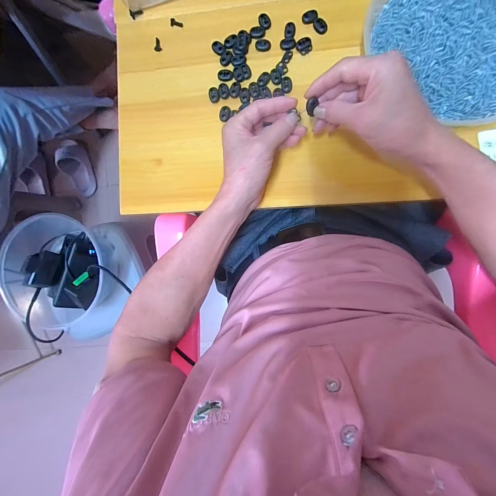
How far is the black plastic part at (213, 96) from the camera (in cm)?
34.9
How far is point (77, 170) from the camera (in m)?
0.863
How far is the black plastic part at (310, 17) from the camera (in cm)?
33.1
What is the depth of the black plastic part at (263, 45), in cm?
34.0
